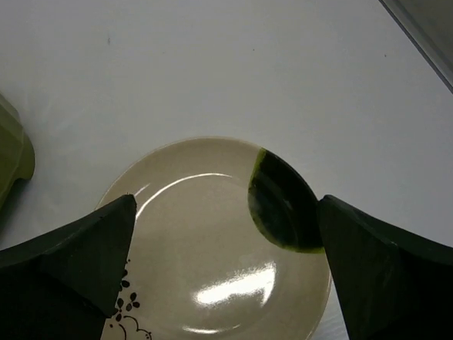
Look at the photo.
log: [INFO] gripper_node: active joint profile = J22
Is the gap between the fingertips and the cream plate @ (203, 263) smaller than 50 millimetres? Write 1 for yes and 0 for no. 0
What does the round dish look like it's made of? It looks like glazed ceramic.
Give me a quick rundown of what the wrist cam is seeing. A shiny cream dish with a dark green patch and a small dark floral pattern sits on a plain pale surface, between two dark gripper fingers. Part of a green object shows at the left edge, and a grey strip or edge crosses the top right corner. The lighting is dim, with bright reflections on the dish.
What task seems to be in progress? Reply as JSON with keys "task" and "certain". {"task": "possibly reaching for or picking up the dish", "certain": false}
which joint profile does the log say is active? J22
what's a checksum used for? It's a small value computed from data so you can detect whether the data was changed or corrupted.
